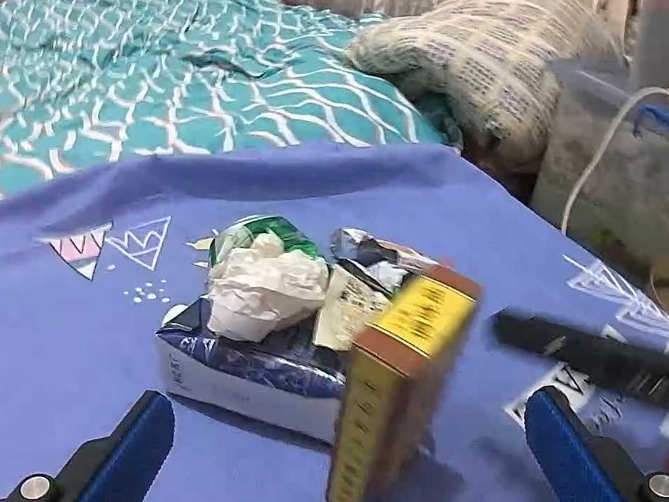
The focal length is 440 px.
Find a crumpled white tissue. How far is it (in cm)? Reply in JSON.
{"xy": [267, 292], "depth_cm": 20.1}
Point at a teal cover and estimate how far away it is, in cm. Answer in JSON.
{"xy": [150, 82], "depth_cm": 78.7}
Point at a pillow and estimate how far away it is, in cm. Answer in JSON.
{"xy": [492, 52], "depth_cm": 65.2}
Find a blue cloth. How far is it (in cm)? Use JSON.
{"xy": [7, 368], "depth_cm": 22.5}
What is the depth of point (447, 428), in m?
0.252
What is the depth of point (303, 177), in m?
0.473
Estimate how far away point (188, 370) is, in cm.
22.0
